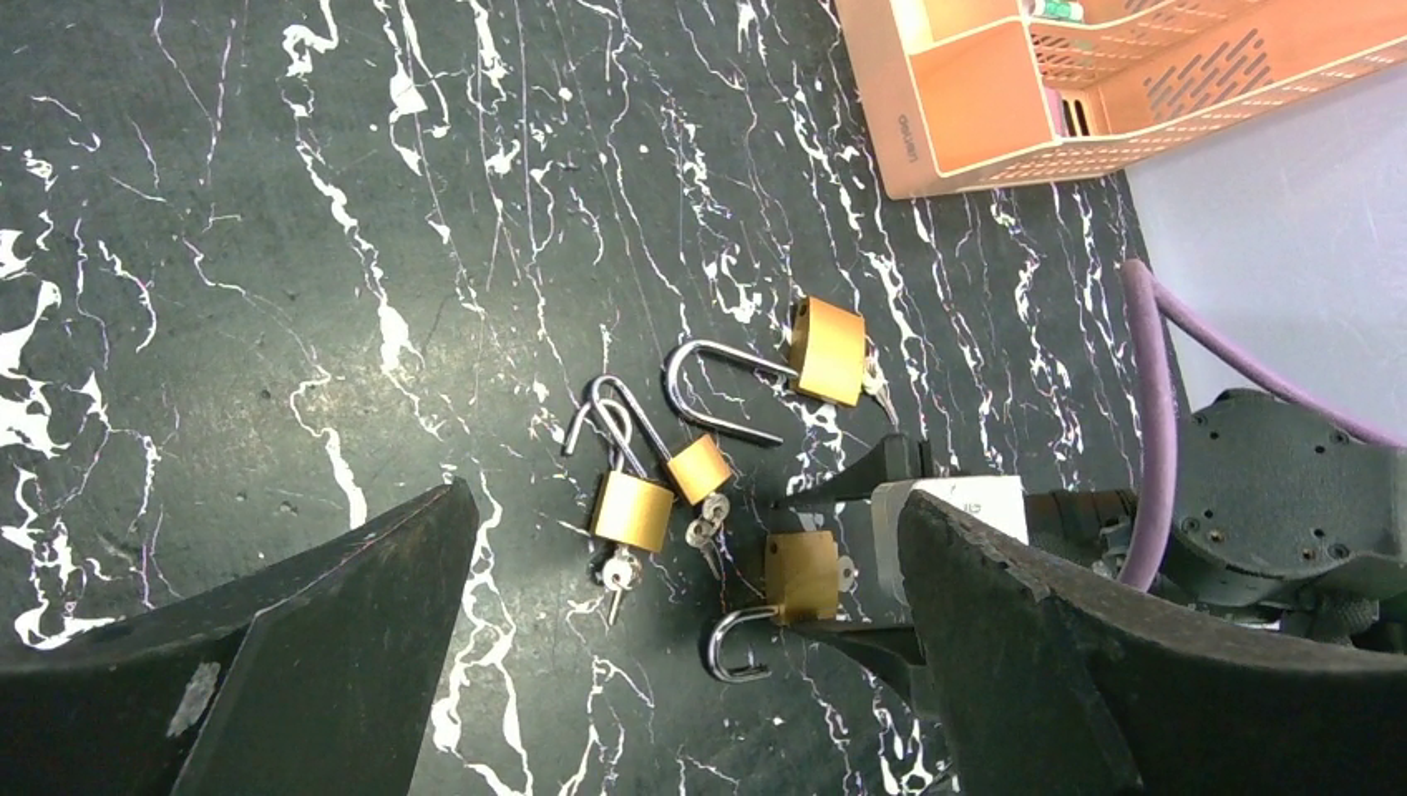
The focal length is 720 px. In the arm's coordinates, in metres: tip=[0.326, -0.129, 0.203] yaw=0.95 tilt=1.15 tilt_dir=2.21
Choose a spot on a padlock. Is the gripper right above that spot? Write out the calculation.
Padlock: at (828, 330)
Spot straight below the gripper: (431, 508)
Offset right in the picture ≈ 0.215 m
Offset up in the picture ≈ 0.106 m
Picture right, in the arm's axes = (cos(yaw), sin(yaw)) = (cos(0.95), sin(0.95)) = (0.582, 0.813)
Picture up, in the arm's axes = (-sin(yaw), cos(yaw)) = (-0.813, 0.582)
Move = offset right × picture right + offset up × picture up = 0.215 × (0.582, 0.813) + 0.106 × (-0.813, 0.582) = (0.039, 0.236) m
Goal = tip + move = (0.326, -0.129) + (0.039, 0.236) = (0.365, 0.107) m
Length of the move = √(0.039² + 0.236²) = 0.239 m
Lined up (within 0.02 m)? 0.239 ≥ 0.02, so no
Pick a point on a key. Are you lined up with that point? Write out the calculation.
Key: at (871, 382)
Spot straight below the gripper: (431, 508)
Offset right in the picture ≈ 0.265 m
Offset up in the picture ≈ 0.084 m
Picture right, in the arm's axes = (cos(yaw), sin(yaw)) = (cos(0.95), sin(0.95)) = (0.582, 0.813)
Picture up, in the arm's axes = (-sin(yaw), cos(yaw)) = (-0.813, 0.582)
Move = offset right × picture right + offset up × picture up = 0.265 × (0.582, 0.813) + 0.084 × (-0.813, 0.582) = (0.086, 0.264) m
Goal = tip + move = (0.326, -0.129) + (0.086, 0.264) = (0.412, 0.135) m
Length of the move = √(0.086² + 0.264²) = 0.278 m
Lined up (within 0.02 m)? 0.278 ≥ 0.02, so no
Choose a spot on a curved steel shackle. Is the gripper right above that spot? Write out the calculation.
Curved steel shackle: at (705, 347)
Spot straight below the gripper: (431, 508)
Offset right in the picture ≈ 0.136 m
Offset up in the picture ≈ 0.088 m
Picture right, in the arm's axes = (cos(yaw), sin(yaw)) = (cos(0.95), sin(0.95)) = (0.582, 0.813)
Picture up, in the arm's axes = (-sin(yaw), cos(yaw)) = (-0.813, 0.582)
Move = offset right × picture right + offset up × picture up = 0.136 × (0.582, 0.813) + 0.088 × (-0.813, 0.582) = (0.008, 0.162) m
Goal = tip + move = (0.326, -0.129) + (0.008, 0.162) = (0.334, 0.033) m
Length of the move = √(0.008² + 0.162²) = 0.162 m
Lined up (within 0.02 m)? 0.162 ≥ 0.02, so no
